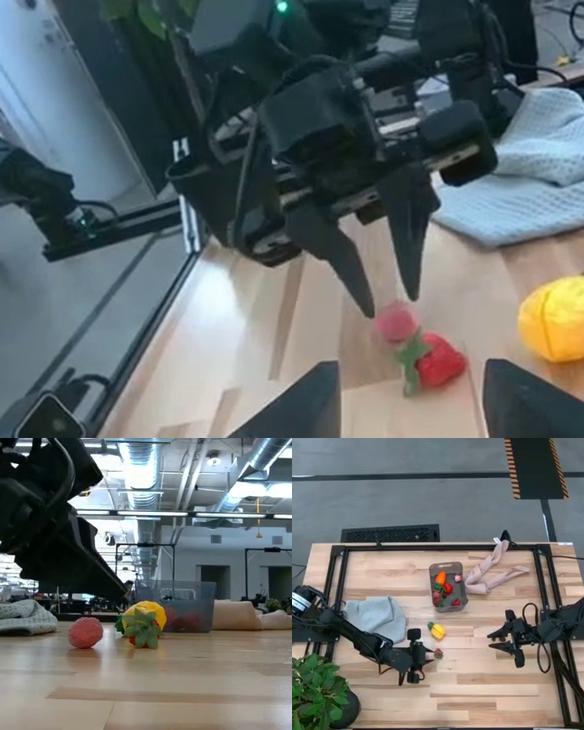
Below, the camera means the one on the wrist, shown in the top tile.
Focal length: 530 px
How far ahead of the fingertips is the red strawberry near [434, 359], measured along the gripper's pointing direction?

19.0 cm

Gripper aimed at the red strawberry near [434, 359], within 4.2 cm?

no

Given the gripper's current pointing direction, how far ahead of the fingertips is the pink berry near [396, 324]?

23.0 cm

